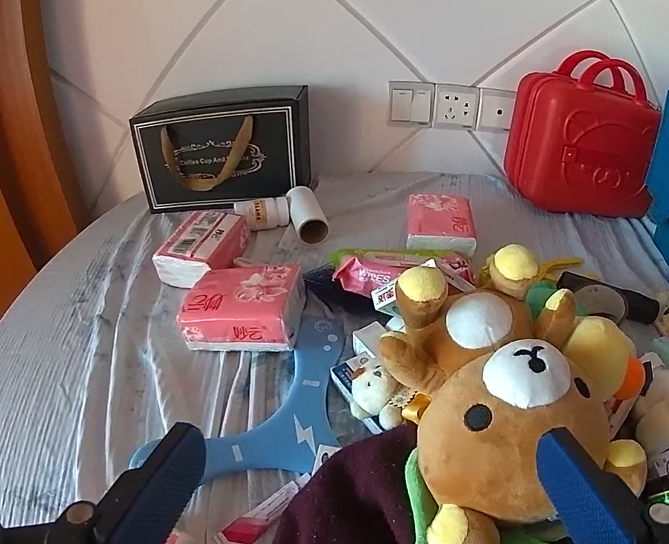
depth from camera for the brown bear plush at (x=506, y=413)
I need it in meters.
~0.180 meters
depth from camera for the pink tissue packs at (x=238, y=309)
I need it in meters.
~0.375 meters
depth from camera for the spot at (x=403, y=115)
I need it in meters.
~0.680 meters
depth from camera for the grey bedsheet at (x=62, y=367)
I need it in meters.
~0.398 meters
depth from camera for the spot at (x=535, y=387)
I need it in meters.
~0.177 meters
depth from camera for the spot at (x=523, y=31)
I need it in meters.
~0.569 meters
